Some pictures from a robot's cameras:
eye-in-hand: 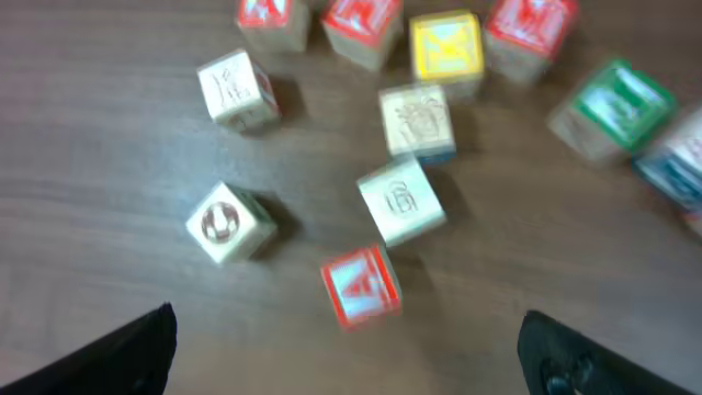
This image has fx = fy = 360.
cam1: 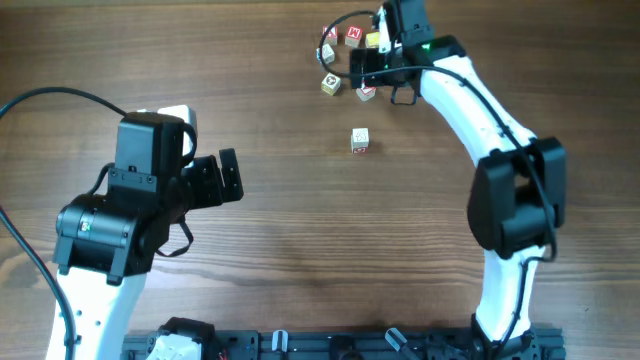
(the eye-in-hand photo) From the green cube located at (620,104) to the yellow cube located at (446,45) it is 8.1cm.
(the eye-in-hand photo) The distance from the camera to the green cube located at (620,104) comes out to 15.6cm.
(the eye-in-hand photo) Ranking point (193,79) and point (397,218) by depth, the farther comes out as point (193,79).
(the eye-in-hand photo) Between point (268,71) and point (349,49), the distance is 5.7cm.
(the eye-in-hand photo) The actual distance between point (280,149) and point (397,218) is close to 8.8cm.
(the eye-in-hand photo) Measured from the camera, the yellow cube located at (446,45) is 17.2cm away.
